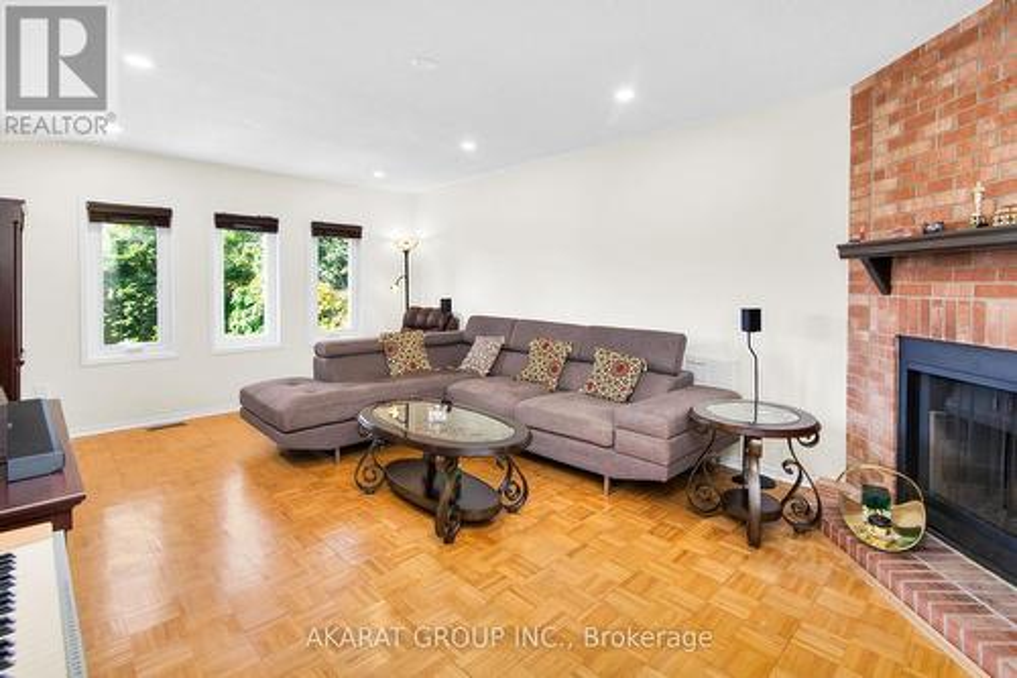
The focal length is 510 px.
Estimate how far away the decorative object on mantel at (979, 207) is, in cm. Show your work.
Endpoints: (977, 182), (979, 227)
Actual size ≈ 18.6 cm
Size in the image = √((979 - 977)² + (227 - 182)²) = 45 px
Depth = focal length · actual size / size in the image = 510 · 18.6 / 45 = 210.8 cm
